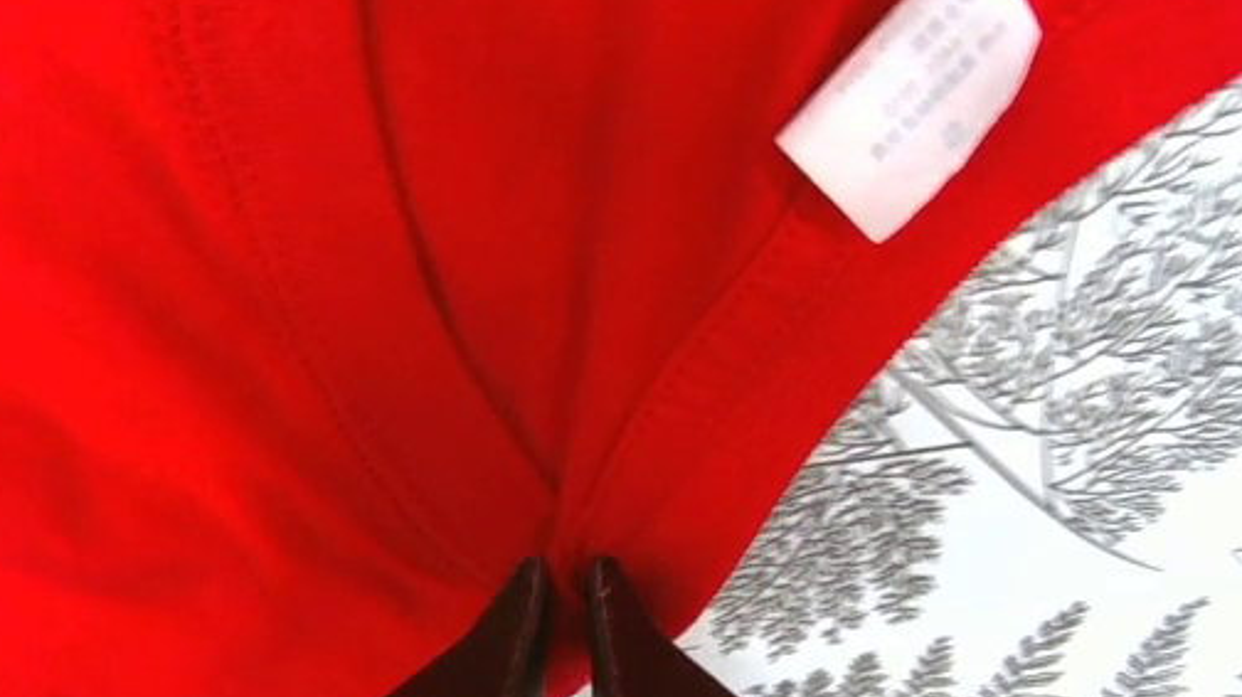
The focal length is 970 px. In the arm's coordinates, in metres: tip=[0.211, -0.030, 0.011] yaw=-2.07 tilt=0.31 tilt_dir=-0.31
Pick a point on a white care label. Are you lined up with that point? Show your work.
White care label: pixel (913, 89)
Where the gripper would land: (565, 573)
Gap right in the picture ≈ 0.038 m
Gap up in the picture ≈ 0.074 m
Picture right, in the arm's axes = (cos(yaw), sin(yaw)) = (cos(-2.07), sin(-2.07)) = (-0.479, -0.878)
Picture up, in the arm's axes = (-sin(yaw), cos(yaw)) = (0.878, -0.479)
Move = gap right * picture right + gap up * picture up = 0.038 * (-0.479, -0.878) + 0.074 * (0.878, -0.479) = (0.047, -0.069) m
Goal = tip + move = (0.211, -0.030) + (0.047, -0.069) = (0.258, -0.099) m
Length of the move = sqrt(0.047^2 + (-0.069)^2) = 0.083 m
Lined up (within 0.02 m)? 0.083 >= 0.02, so no
